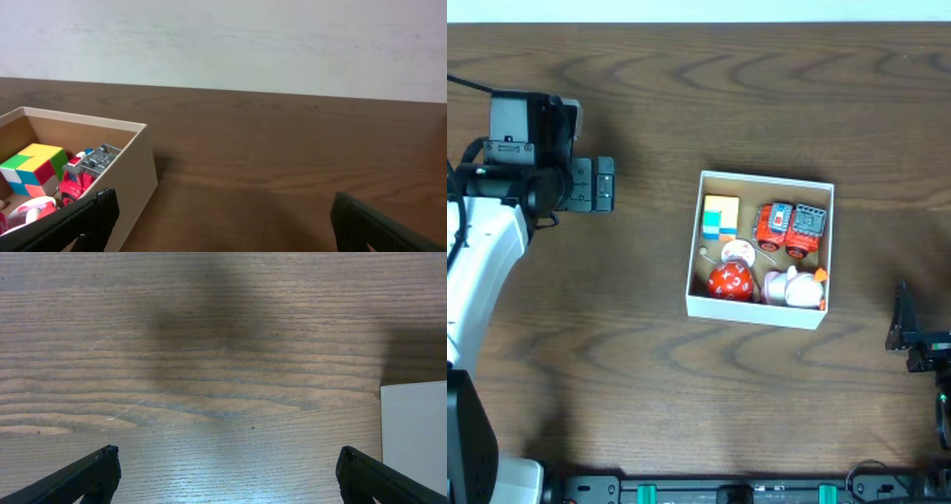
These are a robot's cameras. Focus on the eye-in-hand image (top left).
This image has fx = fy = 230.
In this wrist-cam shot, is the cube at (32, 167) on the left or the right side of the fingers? My answer: left.
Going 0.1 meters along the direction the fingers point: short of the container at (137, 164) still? yes
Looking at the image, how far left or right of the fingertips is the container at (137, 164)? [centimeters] Roughly 9.6 centimeters left.
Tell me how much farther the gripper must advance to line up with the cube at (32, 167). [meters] Approximately 0.154 meters.
